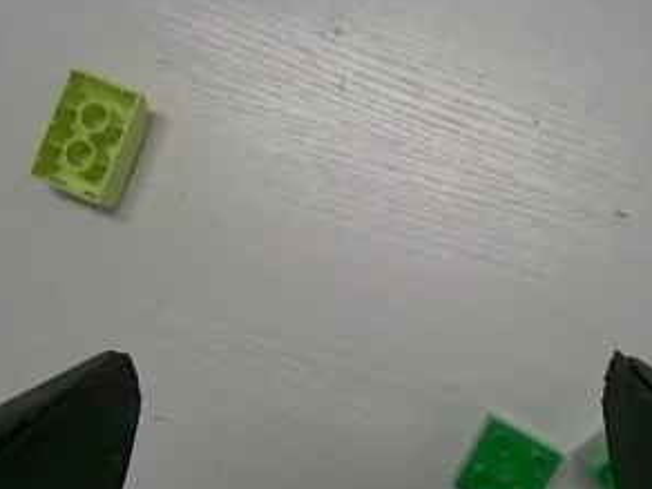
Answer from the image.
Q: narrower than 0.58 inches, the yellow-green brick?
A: no
